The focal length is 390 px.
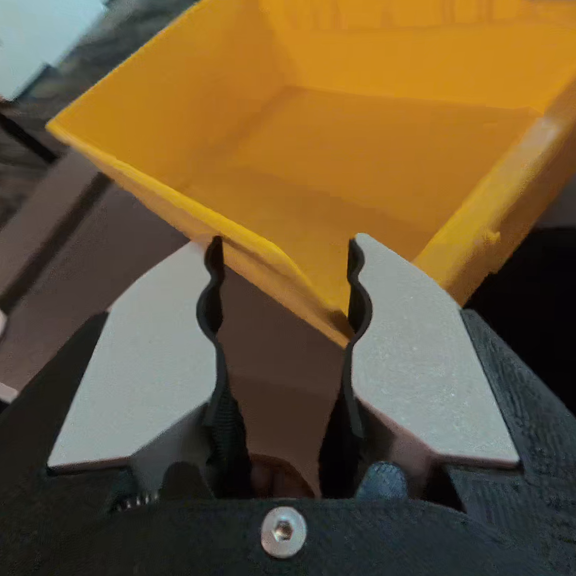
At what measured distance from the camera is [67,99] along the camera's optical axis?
3.084 meters

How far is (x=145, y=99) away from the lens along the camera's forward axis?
0.977 ft

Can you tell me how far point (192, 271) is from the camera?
0.106 m

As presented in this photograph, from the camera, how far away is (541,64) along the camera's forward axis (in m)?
0.203

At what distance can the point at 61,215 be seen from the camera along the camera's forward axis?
47.8 centimetres

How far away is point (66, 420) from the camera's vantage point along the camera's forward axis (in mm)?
69

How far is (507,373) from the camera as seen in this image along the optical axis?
0.077 metres

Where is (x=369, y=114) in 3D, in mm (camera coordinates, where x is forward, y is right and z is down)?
(291, 63, -136)

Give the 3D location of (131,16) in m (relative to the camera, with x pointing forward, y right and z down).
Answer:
(3.419, -1.446, -2.535)

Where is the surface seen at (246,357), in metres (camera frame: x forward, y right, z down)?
(0.251, -0.027, 0.043)

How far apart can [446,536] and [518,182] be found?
0.132m

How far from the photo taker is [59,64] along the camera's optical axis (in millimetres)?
3766

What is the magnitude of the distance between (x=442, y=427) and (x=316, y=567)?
1.24 inches

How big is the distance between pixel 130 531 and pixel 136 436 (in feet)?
0.056

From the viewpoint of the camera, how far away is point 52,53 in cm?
379.8

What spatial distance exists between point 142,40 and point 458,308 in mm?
3667
